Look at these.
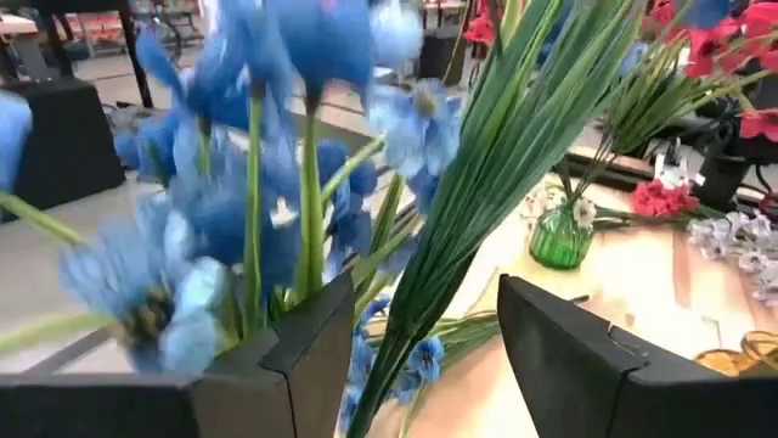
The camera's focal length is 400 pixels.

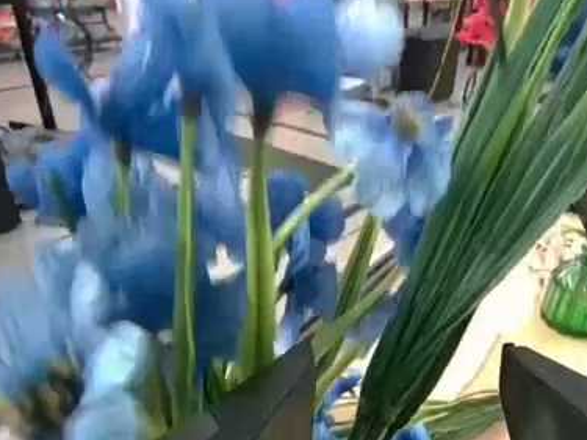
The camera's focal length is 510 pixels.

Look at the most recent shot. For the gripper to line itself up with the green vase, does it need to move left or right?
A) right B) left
A) right
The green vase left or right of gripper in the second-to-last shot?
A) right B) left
A) right
